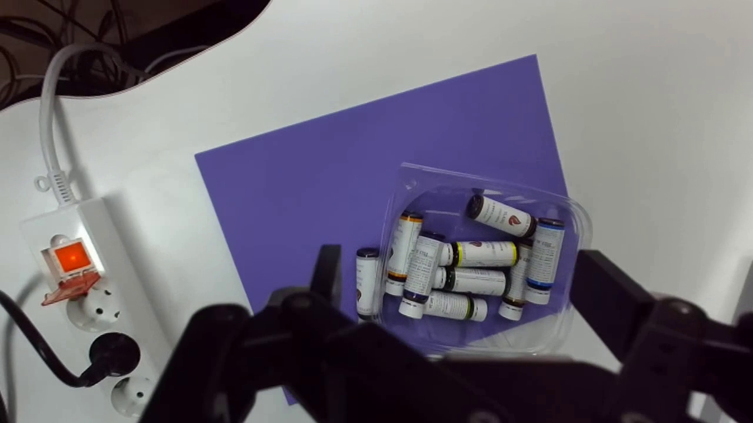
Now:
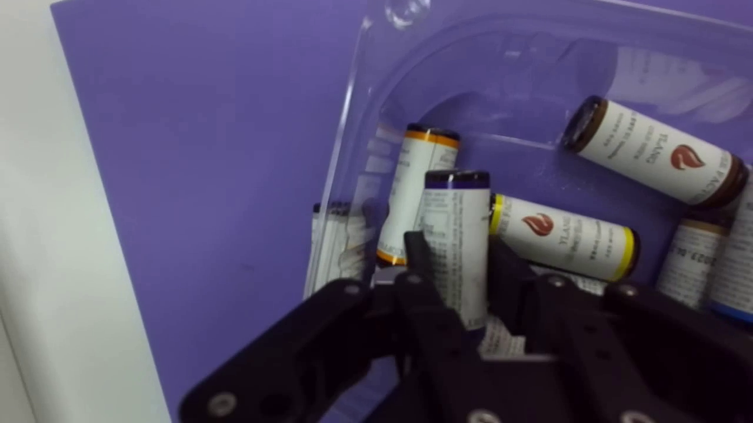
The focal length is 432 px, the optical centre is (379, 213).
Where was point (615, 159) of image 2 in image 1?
[488, 222]
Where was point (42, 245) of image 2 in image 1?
[190, 289]
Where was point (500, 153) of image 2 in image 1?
[439, 219]
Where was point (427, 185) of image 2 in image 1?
[414, 243]
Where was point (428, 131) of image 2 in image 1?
[409, 216]
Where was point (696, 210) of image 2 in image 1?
[521, 239]
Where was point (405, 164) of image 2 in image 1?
[400, 231]
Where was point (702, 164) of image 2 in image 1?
[520, 223]
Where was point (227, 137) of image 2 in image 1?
[302, 220]
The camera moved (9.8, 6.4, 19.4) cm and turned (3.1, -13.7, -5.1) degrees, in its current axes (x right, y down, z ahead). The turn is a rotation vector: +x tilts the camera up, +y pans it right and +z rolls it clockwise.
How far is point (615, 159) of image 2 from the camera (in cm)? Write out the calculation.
Same point in image 1: (488, 222)
Lens distortion: small
Without the rotation = (488, 222) rotated by (-3.1, 13.7, 5.1) degrees = (605, 263)
Shift in y = 263 − 159 = 104 px
Pixels from centre = 263 − 213 = 50 px
Depth = (focal length × move down − pixels from centre × move ahead) / shift = (432 × 6.4 − 50 × 19.4) / 104 = (2764.8 − 970) / 104 = 1794.8 / 104 = 17.3 cm
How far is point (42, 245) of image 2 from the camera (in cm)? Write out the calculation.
Same point in image 1: (190, 289)
Lens distortion: small
Without the rotation = (190, 289) rotated by (-3.1, 13.7, 5.1) degrees = (296, 295)
Shift in x = 296 − 42 = 254 px
Pixels from centre = 296 − 379 = -83 px
Depth = (focal length × move right − pixels from centre × move ahead) / shift = (432 × 9.8 − (-83) × 19.4) / 254 = (4233.6 − (-1610.2)) / 254 = 5843.8 / 254 = 23.0 cm
